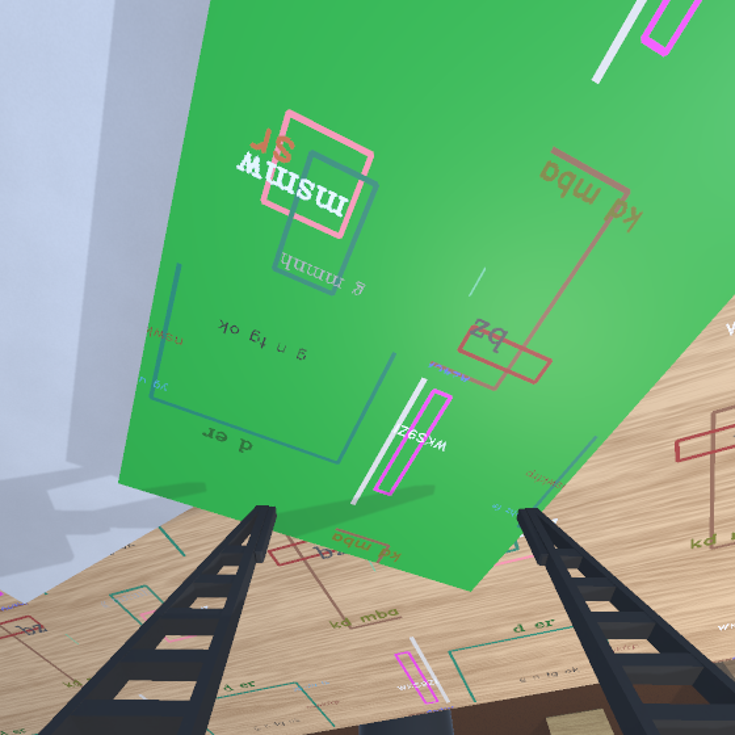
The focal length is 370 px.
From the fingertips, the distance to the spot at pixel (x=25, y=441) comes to 6.5 inches.
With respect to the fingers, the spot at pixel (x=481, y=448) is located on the right.
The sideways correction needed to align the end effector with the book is 0.3 inches right.
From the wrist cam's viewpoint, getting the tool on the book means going up.
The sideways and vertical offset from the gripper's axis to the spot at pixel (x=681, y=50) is 2.3 inches right and 4.7 inches up.
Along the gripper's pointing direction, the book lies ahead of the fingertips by 0.7 inches.
